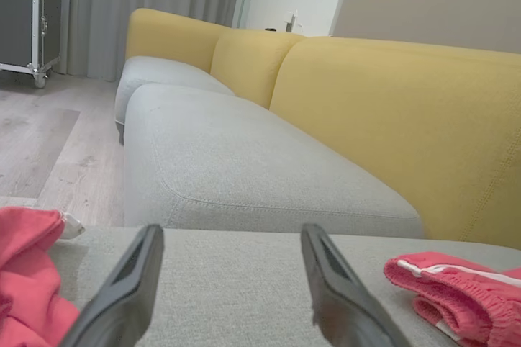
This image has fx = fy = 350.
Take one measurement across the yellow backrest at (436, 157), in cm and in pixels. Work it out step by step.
Physical size ~ 41.8 cm
Edge pixels: (426, 228), (453, 48)
Size in the image = sqrt((453 - 426)**2 + (228 - 48)**2) = 182 px
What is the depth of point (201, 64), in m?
2.53
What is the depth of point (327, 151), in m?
0.92
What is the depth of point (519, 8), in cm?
90.0
